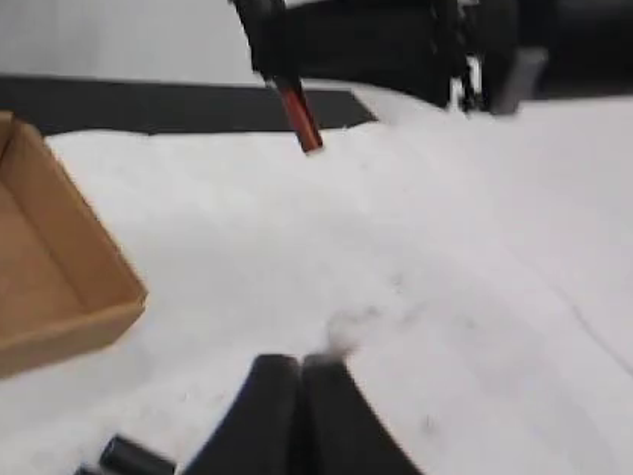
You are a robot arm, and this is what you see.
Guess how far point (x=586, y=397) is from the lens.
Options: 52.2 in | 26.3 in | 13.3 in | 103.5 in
26.3 in
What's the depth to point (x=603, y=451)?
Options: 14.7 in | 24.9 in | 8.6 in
24.9 in
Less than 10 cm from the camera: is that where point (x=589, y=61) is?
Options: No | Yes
No
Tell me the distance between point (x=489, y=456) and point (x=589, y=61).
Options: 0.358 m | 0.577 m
0.358 m
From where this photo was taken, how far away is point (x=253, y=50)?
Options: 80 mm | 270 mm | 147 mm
270 mm
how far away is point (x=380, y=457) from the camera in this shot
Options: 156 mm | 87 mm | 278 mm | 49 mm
87 mm
